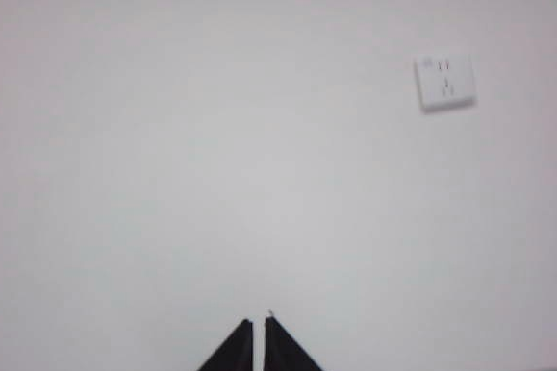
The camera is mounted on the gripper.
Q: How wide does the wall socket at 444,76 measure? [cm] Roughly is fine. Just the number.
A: 9
